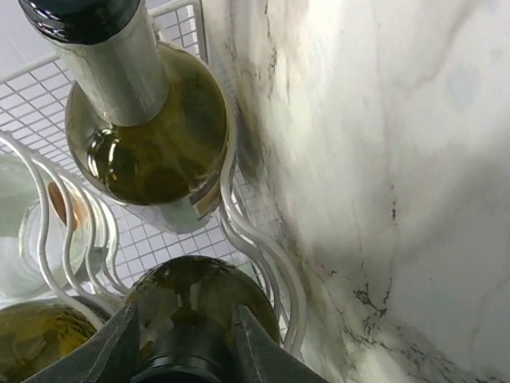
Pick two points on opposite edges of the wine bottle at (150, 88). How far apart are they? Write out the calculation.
Physical size ≈ 6.4 cm
Opposite edges: (66, 118), (207, 69)
Size in pixels = √((207 - 66)² + (118 - 69)²) = 149 px
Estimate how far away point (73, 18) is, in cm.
9.8
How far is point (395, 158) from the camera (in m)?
0.08
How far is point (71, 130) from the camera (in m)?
0.19
